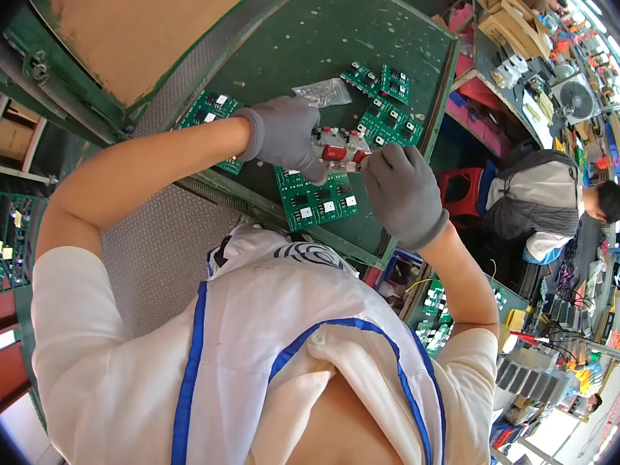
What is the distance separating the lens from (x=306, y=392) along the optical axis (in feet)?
0.443

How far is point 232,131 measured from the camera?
7.68 inches

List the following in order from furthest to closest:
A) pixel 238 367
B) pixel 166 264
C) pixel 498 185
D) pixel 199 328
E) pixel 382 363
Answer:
pixel 166 264 → pixel 498 185 → pixel 382 363 → pixel 199 328 → pixel 238 367

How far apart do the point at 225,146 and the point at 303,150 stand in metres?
0.076

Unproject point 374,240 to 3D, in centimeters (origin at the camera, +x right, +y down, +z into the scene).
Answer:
(13.0, 1.7, 47.0)

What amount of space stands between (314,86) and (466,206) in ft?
3.673

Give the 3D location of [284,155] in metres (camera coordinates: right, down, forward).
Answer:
(-0.025, -0.074, 0.223)

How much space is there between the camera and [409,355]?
196 millimetres

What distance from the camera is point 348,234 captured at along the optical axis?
1.541ft

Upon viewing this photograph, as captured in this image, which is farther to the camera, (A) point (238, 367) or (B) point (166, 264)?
(B) point (166, 264)

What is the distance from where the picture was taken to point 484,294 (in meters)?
0.263

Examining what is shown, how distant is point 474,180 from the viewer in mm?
1094

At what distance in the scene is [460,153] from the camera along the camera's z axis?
5.037 feet

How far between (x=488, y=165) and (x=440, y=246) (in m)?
1.174

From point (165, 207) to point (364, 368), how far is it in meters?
1.399

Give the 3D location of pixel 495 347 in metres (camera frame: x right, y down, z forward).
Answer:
(0.259, 0.163, 0.234)

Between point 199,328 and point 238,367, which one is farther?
point 199,328

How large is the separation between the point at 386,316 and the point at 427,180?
0.150 m

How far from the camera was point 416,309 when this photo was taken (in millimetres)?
673

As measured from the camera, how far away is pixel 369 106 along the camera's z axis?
453mm

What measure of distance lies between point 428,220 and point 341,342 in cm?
15.5

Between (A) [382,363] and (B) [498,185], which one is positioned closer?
(A) [382,363]

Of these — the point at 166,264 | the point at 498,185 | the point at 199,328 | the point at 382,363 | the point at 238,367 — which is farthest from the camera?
the point at 166,264
